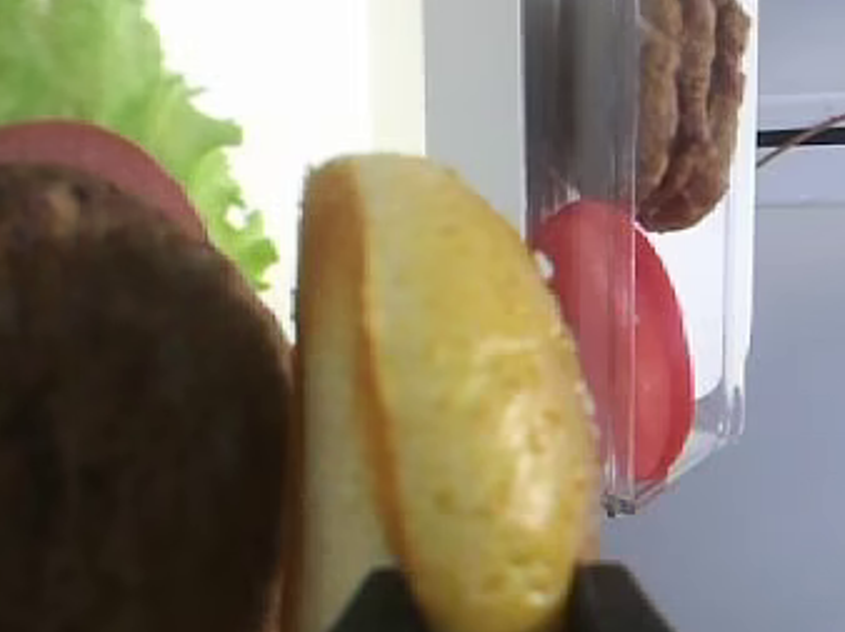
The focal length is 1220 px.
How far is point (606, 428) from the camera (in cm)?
32.3
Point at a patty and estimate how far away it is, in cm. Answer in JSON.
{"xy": [11, 505], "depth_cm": 13.3}
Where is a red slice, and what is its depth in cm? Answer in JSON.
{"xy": [626, 323], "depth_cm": 31.7}
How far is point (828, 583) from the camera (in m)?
1.52
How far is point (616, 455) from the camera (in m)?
0.32
